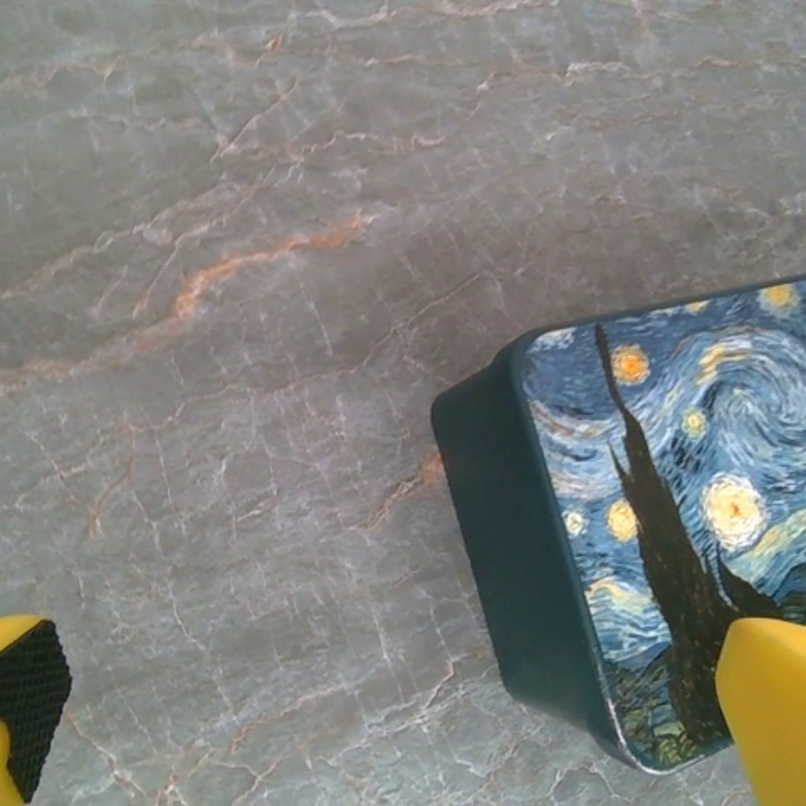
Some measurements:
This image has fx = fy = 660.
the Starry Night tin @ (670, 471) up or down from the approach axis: Down.
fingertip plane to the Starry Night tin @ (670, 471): 10 cm.
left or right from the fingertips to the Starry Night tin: Right.
